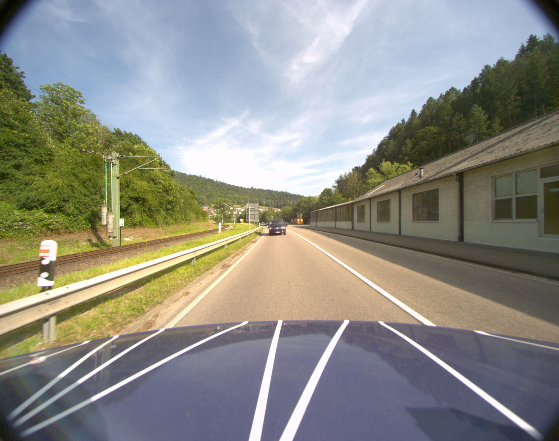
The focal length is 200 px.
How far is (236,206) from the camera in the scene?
193ft

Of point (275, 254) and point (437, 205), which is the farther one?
point (437, 205)

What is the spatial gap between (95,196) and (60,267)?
1862 centimetres

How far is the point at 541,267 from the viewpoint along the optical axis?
224 inches

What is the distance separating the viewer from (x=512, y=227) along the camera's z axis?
7980 millimetres

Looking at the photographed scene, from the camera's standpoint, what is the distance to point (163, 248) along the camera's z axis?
13.9 m

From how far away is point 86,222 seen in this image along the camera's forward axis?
2034 centimetres

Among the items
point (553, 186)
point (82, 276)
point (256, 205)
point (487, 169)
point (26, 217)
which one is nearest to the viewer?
point (82, 276)

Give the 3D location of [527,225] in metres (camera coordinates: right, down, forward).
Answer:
(9.37, 0.13, 7.46)

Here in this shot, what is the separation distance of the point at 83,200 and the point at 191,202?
37.3 m

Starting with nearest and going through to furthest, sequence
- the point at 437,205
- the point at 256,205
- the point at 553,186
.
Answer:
the point at 553,186, the point at 437,205, the point at 256,205

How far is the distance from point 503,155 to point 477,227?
335cm

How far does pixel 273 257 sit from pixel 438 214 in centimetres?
1098

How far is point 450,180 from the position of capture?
10946 mm

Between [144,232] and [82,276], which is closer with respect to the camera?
[82,276]

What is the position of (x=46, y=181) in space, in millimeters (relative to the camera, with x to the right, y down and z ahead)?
(-22954, -4027, 19245)

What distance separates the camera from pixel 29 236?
14454 mm

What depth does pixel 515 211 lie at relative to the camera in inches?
312

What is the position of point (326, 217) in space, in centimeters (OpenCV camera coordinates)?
(899, -93, 3808)

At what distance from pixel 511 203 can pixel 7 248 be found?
89.1 ft

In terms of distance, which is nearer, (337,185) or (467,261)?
(467,261)

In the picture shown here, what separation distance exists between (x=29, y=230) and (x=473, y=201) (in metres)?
28.5

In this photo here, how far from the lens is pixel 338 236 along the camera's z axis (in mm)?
18740
